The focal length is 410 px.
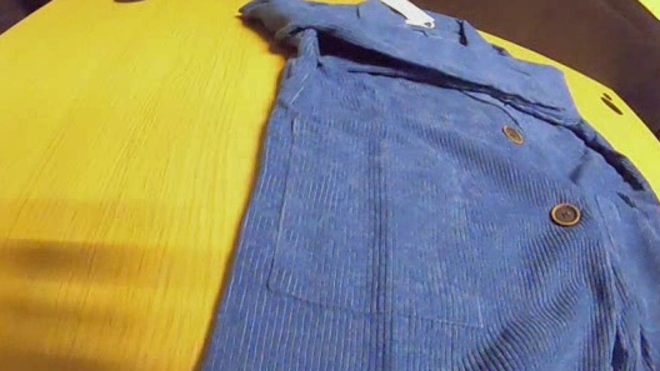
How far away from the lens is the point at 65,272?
0.132 meters

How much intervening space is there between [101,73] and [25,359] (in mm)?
219

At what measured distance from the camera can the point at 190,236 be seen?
0.521ft

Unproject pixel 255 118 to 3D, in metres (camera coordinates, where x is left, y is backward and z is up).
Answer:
(0.041, -0.225, 0.045)

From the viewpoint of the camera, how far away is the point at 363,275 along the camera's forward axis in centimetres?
16.0

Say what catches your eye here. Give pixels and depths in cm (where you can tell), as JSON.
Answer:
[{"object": "yellow wooden table", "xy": [28, 211], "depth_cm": 14.8}, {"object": "white tag", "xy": [403, 9]}, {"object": "blue corduroy button-up garment", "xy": [428, 225], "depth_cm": 18.9}]

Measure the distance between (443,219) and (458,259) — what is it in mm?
26

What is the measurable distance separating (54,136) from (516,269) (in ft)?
0.846

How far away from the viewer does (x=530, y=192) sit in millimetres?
220

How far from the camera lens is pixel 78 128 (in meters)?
0.195

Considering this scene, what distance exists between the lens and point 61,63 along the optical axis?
24.4 centimetres

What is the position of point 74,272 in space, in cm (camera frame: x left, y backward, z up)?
(10.2, -13.3, -3.8)

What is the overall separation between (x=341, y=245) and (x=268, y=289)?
4.0 cm

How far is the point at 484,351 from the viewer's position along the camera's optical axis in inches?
5.54

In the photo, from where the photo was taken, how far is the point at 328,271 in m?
0.158

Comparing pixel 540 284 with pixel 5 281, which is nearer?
pixel 5 281

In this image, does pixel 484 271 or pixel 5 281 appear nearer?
pixel 5 281

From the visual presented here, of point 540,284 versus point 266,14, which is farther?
point 266,14
